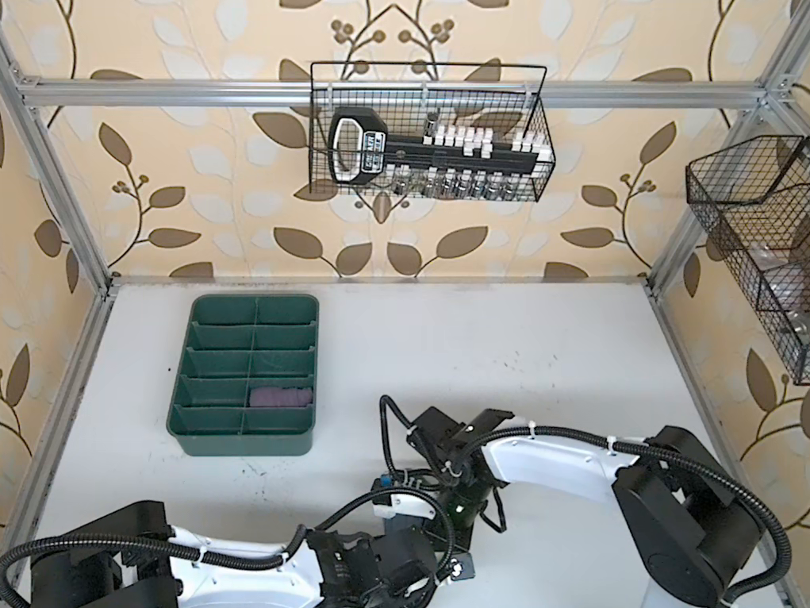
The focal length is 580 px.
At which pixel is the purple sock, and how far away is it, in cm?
(263, 396), 98.2 cm
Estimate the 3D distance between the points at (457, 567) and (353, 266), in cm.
70.2
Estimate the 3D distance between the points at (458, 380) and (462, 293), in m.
0.223
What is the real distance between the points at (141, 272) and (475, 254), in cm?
71.3
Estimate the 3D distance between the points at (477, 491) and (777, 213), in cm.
63.1
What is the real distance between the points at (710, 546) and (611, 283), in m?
0.839
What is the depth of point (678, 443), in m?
0.513
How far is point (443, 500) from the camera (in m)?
0.770
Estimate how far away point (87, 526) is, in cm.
47.3
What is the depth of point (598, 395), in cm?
105.7
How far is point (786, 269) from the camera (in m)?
0.704
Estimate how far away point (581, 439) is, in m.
0.570
